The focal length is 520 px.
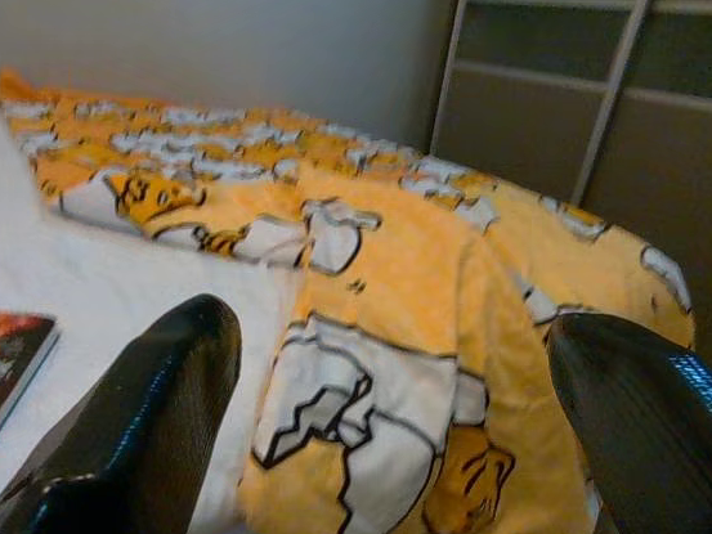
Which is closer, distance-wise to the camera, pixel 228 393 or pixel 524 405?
pixel 228 393

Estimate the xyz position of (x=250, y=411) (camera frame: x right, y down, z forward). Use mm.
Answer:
(-83, 113, 408)

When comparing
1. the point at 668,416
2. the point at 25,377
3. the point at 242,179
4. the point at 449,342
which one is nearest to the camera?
the point at 668,416

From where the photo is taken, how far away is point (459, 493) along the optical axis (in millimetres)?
493

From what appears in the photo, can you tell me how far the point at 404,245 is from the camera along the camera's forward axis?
579 millimetres

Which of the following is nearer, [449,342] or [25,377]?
[25,377]

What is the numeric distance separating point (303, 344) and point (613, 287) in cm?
49.6

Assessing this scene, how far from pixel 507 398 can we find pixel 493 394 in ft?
0.06

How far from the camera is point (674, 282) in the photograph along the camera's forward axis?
82.0cm

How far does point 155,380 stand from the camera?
0.224 ft

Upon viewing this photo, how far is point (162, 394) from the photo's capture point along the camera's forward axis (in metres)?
0.07

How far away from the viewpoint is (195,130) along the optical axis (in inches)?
44.29

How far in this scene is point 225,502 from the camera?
366 mm

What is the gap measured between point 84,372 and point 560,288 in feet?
1.79

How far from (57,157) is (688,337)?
40.95 inches

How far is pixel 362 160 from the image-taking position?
1.05m

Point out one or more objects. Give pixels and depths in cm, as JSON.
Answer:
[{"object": "yellow duck-print duvet", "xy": [383, 270], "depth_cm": 55.5}]

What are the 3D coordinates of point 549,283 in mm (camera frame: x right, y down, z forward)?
(249, 22, 669)
